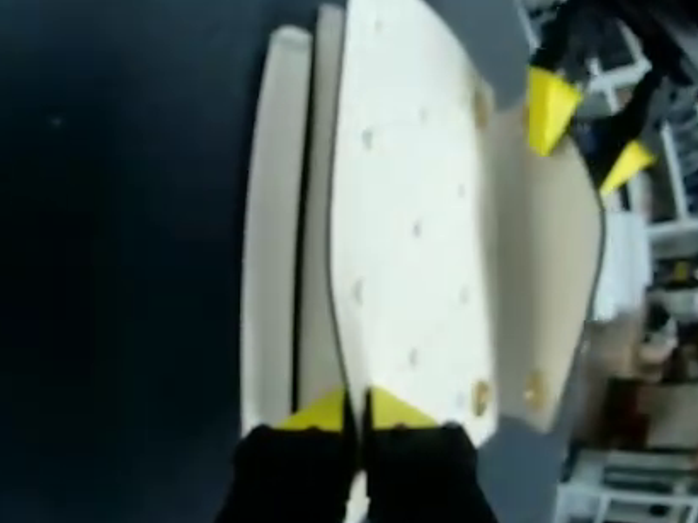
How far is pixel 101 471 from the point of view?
9.0 cm

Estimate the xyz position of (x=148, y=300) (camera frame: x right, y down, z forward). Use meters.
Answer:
(-0.069, 0.014, 0.111)

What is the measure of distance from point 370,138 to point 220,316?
0.272ft

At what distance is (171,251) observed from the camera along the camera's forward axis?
11.8cm

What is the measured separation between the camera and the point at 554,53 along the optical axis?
12.6cm

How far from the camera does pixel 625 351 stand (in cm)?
320.9

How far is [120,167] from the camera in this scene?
0.11 m

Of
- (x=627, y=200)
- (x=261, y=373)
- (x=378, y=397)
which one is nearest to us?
(x=378, y=397)

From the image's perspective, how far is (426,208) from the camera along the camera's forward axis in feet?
0.45

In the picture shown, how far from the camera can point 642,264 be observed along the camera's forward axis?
48.11 inches

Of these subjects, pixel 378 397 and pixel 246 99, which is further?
pixel 246 99

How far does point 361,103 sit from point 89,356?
4.88 inches

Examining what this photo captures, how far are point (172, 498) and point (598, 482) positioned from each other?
353.2 centimetres

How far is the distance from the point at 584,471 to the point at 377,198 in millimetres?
3657

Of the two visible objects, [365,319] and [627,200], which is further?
[627,200]

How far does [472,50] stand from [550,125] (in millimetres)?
200

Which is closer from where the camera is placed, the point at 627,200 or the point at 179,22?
the point at 179,22

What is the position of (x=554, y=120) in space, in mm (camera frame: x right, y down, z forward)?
(95, -66, 141)

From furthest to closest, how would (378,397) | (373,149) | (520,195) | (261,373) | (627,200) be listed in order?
(627,200)
(520,195)
(261,373)
(373,149)
(378,397)

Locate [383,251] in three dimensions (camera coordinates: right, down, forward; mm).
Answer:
(11, -3, 115)

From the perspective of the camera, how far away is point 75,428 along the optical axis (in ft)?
0.29

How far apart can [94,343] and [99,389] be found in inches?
0.62

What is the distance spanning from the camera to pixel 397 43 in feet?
0.43
